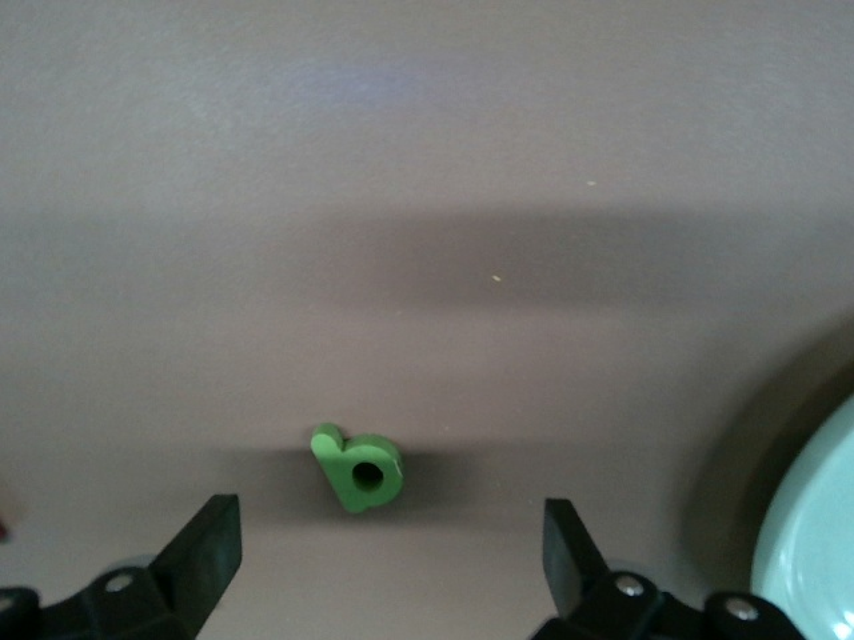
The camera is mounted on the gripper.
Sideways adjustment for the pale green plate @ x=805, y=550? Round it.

right by 14 cm

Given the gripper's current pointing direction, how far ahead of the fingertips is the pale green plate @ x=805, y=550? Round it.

approx. 1 cm

